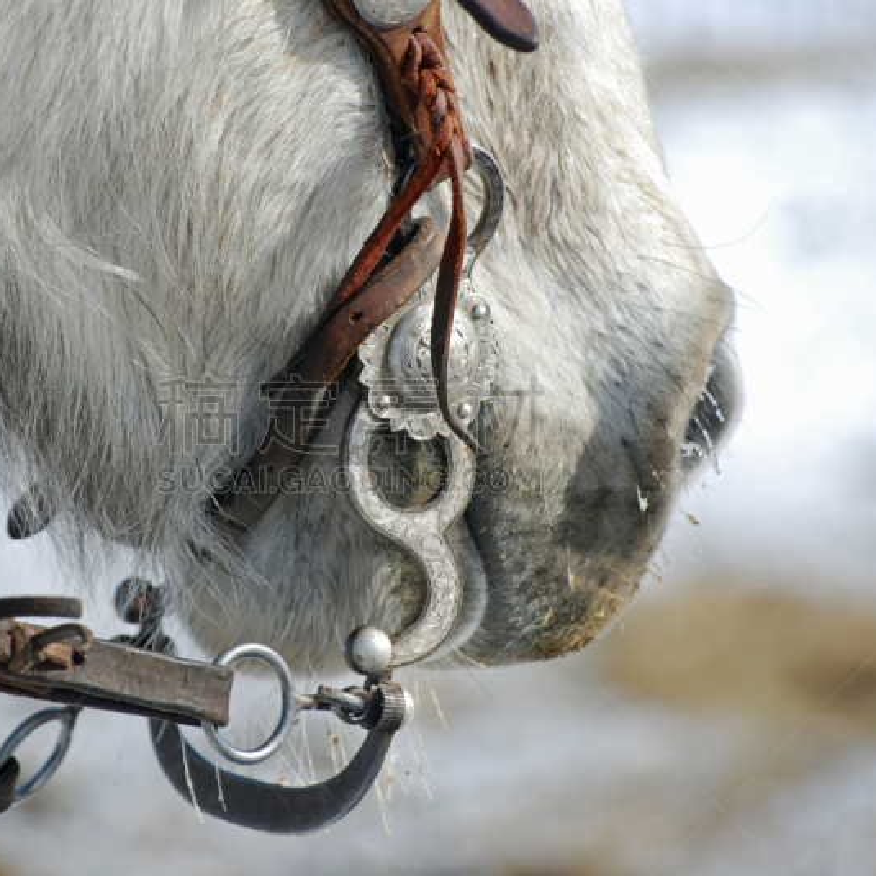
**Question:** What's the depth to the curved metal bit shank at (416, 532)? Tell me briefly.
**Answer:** 47.5 centimeters or so.

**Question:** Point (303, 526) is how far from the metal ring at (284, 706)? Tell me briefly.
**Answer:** About 6.1 centimeters apart.

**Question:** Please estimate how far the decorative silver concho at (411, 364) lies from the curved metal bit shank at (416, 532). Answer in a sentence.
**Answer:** It's about 5.7 centimeters.

